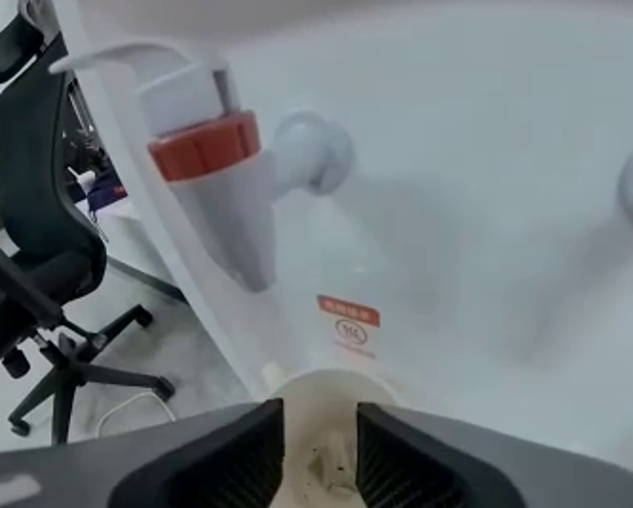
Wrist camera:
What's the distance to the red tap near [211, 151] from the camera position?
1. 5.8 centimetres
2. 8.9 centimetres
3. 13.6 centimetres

1.

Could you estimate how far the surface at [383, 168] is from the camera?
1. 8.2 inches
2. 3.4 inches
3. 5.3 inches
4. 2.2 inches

2.

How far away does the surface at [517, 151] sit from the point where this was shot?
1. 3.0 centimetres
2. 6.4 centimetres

2.

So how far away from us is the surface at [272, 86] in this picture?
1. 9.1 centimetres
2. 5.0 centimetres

1.

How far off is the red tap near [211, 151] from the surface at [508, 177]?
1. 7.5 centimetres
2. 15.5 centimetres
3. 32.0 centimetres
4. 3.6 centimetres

1.

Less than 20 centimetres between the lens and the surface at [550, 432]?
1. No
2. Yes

2.

